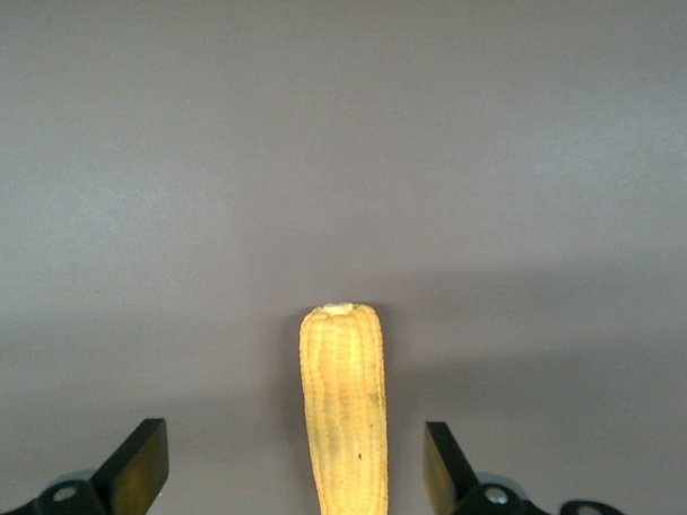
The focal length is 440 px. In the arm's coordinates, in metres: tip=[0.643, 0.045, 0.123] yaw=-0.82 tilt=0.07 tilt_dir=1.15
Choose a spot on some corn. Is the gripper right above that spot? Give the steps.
Corn: pixel (341, 339)
Going straight down, the gripper lands at: (311, 371)
Offset right in the image ≈ 0.018 m
Offset up in the image ≈ 0.019 m
Image right, in the arm's axes = (cos(yaw), sin(yaw)) = (cos(-0.82), sin(-0.82)) = (0.682, -0.731)
Image up, in the arm's axes = (-sin(yaw), cos(yaw)) = (0.731, 0.682)
Move = offset right × image right + offset up × image up = 0.018 × (0.682, -0.731) + 0.019 × (0.731, 0.682) = (0.026, 0.000) m
New position = tip + move = (0.643, 0.045) + (0.026, 0.000) = (0.669, 0.045) m
Distance to move = √(0.026² + 0.000²) = 0.026 m
Lined up (within 0.02 m)? 0.026 ≥ 0.02, so no
